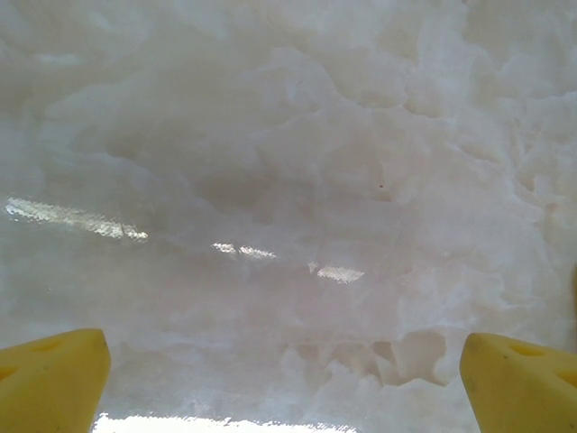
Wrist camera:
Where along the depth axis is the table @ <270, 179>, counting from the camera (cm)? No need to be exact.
15
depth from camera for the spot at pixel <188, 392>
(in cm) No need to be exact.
14
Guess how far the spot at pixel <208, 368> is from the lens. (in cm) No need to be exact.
14
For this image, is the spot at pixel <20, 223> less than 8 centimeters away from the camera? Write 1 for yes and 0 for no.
0
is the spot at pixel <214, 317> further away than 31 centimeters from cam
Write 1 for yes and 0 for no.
0
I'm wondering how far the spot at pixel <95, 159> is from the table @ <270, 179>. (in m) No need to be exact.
0.07
